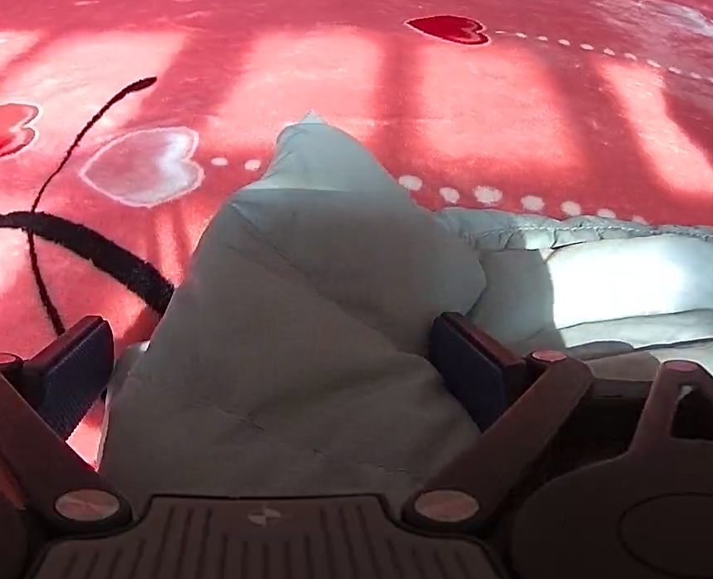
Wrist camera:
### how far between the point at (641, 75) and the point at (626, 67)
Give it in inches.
0.5 inches

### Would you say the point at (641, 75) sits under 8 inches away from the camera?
no

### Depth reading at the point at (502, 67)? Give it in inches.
12.6 inches

